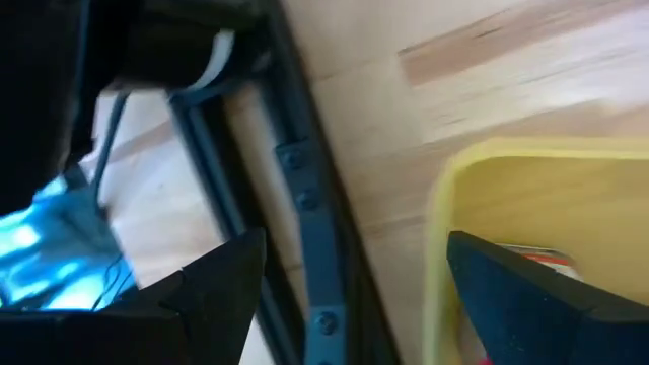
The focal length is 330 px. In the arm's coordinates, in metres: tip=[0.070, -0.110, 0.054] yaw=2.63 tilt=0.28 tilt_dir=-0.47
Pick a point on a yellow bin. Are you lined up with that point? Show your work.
Yellow bin: pixel (539, 193)
Going straight down, the gripper lands at: (383, 178)
Gap right in the picture ≈ 0.070 m
Gap up in the picture ≈ 0.002 m
Picture right, in the arm's axes = (cos(yaw), sin(yaw)) = (cos(2.63), sin(2.63)) = (-0.872, 0.490)
Picture up, in the arm's axes = (-sin(yaw), cos(yaw)) = (-0.490, -0.872)
Move = gap right × picture right + gap up × picture up = 0.070 × (-0.872, 0.490) + 0.002 × (-0.490, -0.872) = (-0.062, 0.033) m
New position = tip + move = (0.070, -0.110) + (-0.062, 0.033) = (0.008, -0.077) m
Distance to move = √((-0.062)² + 0.033²) = 0.070 m
Lined up (within 0.02 m)? 0.070 ≥ 0.02, so no
